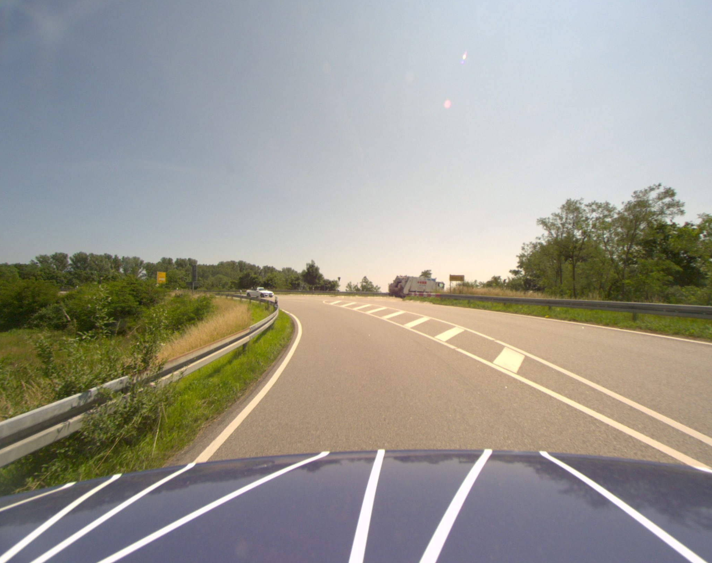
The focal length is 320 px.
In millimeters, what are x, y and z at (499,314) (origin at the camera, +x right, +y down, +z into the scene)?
(7400, 1706, 15461)

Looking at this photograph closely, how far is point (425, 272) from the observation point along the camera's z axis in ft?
238

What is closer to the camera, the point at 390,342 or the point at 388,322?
the point at 390,342

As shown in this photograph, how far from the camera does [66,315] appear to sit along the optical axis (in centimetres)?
4261

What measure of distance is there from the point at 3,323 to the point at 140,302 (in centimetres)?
2013

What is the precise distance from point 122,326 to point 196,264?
1017cm

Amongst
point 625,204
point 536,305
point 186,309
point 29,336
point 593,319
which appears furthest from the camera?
point 29,336

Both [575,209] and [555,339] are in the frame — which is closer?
[555,339]

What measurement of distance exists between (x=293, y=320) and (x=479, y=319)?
961 cm

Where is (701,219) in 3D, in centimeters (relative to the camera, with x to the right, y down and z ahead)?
(1457, -262, 1217)

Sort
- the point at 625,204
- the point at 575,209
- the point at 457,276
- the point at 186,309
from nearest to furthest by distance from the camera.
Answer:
the point at 625,204 < the point at 575,209 < the point at 186,309 < the point at 457,276

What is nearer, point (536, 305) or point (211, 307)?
point (536, 305)

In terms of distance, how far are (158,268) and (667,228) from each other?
78617 millimetres

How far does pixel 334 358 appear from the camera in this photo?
25.2 feet

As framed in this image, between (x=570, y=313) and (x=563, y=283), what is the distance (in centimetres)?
1675

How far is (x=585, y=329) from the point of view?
32.0 ft

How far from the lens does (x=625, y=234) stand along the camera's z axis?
1705 centimetres

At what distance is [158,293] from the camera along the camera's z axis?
135 ft

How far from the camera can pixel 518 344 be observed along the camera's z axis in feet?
26.0

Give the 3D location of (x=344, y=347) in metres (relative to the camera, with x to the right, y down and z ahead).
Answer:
(-0.28, 1.92, 9.15)

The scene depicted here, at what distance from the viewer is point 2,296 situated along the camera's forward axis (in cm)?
4400

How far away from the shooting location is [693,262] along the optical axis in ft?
49.8

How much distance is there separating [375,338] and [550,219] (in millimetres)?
17245
